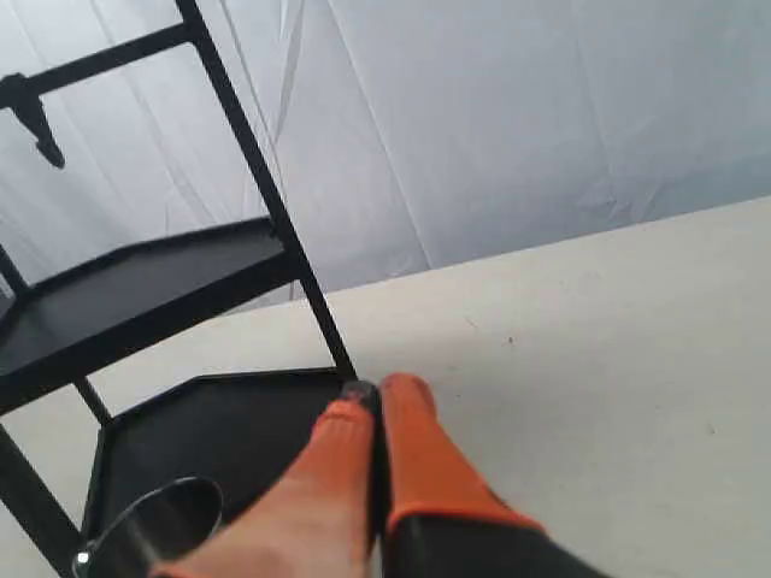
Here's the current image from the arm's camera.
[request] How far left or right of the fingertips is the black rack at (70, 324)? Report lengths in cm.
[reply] Left: 21.1 centimeters.
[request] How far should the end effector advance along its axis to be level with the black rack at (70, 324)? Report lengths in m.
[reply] 0.271 meters.
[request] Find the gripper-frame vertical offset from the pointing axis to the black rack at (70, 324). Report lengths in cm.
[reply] Down: 11.0 centimeters.
